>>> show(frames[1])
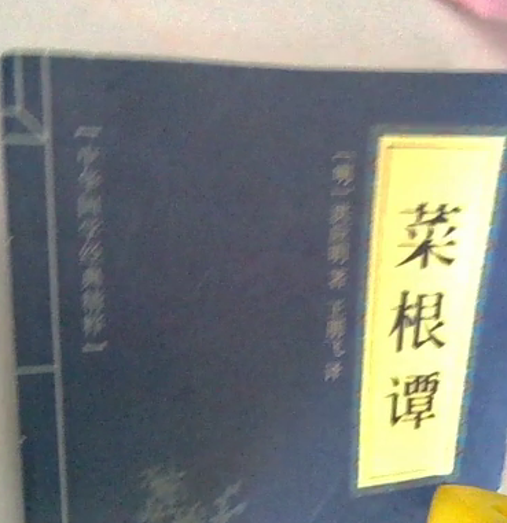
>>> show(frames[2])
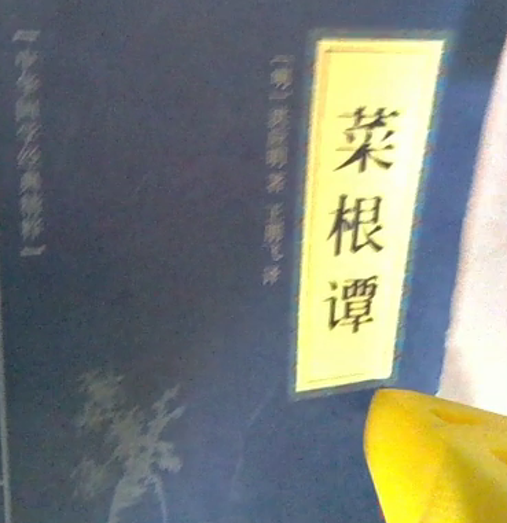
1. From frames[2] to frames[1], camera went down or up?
up
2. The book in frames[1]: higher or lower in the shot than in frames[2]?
lower
